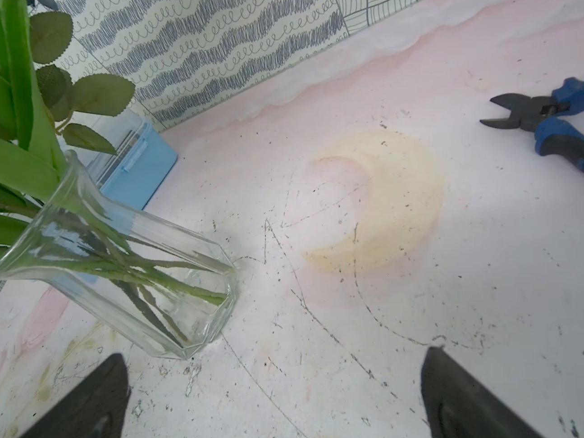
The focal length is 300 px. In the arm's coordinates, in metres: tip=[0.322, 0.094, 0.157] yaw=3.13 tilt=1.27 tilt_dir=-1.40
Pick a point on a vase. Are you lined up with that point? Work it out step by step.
Vase: at (128, 284)
Where the gripper would land if lowered vertically: (388, 432)
Offset right in the picture ≈ -0.157 m
Offset up in the picture ≈ 0.086 m
Picture right, in the arm's axes = (cos(yaw), sin(yaw)) = (cos(3.13), sin(3.13)) = (-1.000, 0.012)
Picture up, in the arm's axes = (-sin(yaw), cos(yaw)) = (-0.012, -1.000)
Move = offset right × picture right + offset up × picture up = -0.157 × (-1.000, 0.012) + 0.086 × (-0.012, -1.000) = (0.156, -0.088) m
Target = tip + move = (0.322, 0.094) + (0.156, -0.088) = (0.478, 0.006) m
Length of the move = √(0.156² + (-0.088)²) = 0.179 m
Lined up (within 0.02 m)? 0.179 ≥ 0.02, so no
